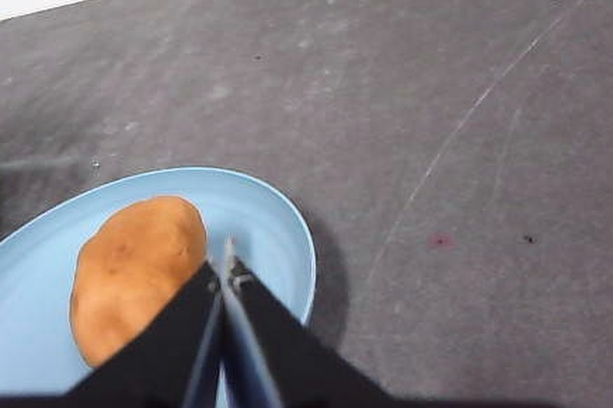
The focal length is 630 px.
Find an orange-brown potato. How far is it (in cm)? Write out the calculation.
Pixel: (149, 246)
Edges: (73, 330), (190, 203)
Apparent span = sqrt((190 - 73)**2 + (330 - 203)**2) = 173 px
True span ~ 7.8 cm
Distance from the camera = focal length * true span / apparent span = 630 * 7.8 / 173 = 28.4 cm
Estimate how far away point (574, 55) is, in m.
0.388
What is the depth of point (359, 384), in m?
0.083
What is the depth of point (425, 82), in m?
0.415
